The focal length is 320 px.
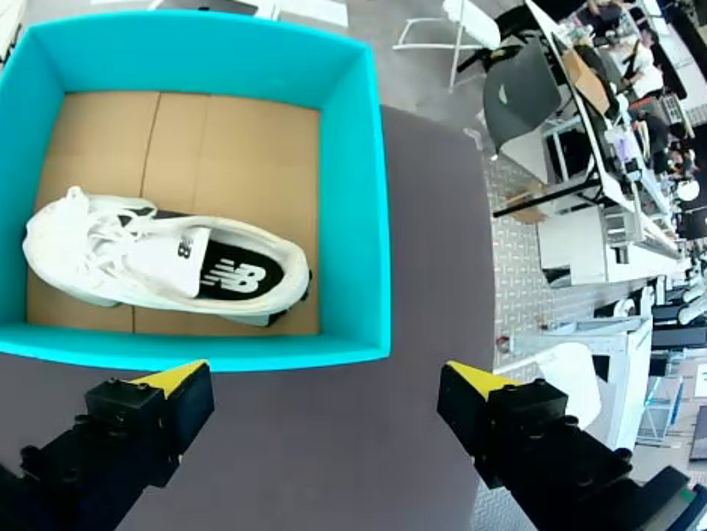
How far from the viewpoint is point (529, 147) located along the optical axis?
47.43 inches

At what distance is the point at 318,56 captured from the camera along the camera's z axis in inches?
11.00

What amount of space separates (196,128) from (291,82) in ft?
0.409

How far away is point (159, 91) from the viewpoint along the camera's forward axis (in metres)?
0.290

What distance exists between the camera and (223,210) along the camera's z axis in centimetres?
32.4

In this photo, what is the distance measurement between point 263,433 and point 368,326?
19.1 cm

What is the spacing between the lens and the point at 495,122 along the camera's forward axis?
105.2cm

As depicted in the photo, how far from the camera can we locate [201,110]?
316mm

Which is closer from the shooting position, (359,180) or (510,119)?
(359,180)

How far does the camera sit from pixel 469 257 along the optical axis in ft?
1.617

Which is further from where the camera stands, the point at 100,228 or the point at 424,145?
the point at 424,145

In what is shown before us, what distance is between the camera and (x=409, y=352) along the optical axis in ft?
1.366

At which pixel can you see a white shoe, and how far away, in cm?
[127, 260], 20.1 cm

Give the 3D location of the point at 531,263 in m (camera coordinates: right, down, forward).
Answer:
(1.158, -0.004, 1.836)

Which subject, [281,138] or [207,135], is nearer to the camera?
[207,135]

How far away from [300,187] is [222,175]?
0.309 ft

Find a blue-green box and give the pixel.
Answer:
(172, 341)

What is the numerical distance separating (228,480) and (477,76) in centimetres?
247.5

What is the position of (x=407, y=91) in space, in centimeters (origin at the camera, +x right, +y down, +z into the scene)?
(31.2, -94.2, 153.2)
